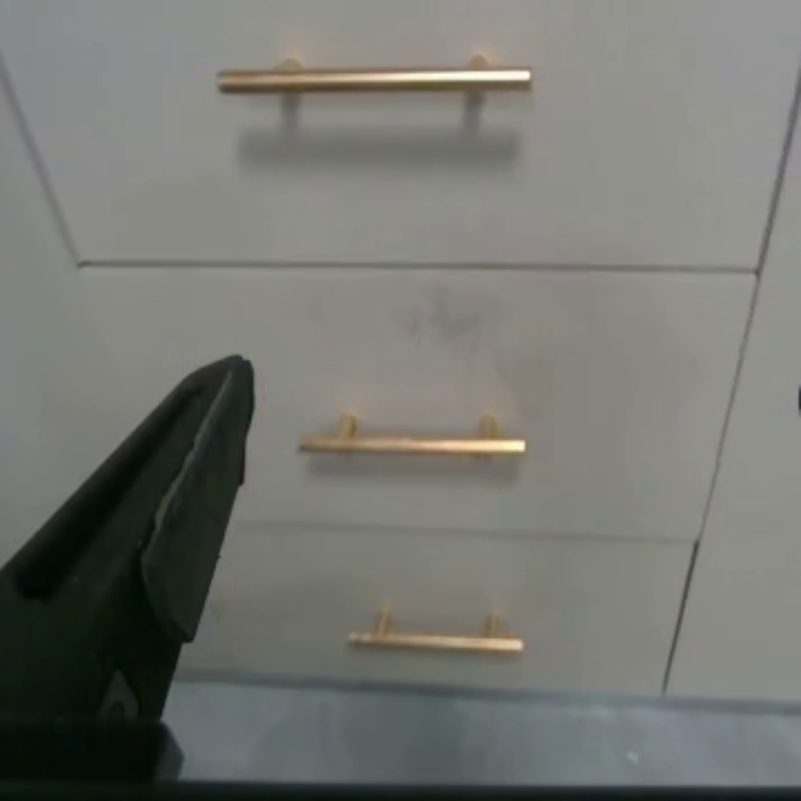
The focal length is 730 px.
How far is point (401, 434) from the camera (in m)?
0.51
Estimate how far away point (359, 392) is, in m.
0.49
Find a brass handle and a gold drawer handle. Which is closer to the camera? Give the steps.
Brass handle: pixel (288, 78), depth ≈ 33.5 cm
Gold drawer handle: pixel (495, 644), depth ≈ 65.6 cm
Depths: 33.5 < 65.6
Answer: brass handle
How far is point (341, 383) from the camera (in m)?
0.49
